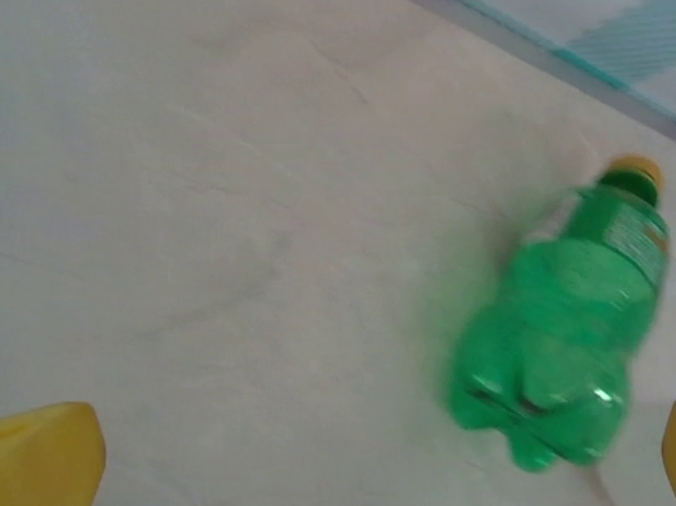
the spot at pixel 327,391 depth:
185mm.
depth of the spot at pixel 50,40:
153mm.
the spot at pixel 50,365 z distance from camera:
141mm.
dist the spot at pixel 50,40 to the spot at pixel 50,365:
86mm.
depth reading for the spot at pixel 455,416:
210mm.
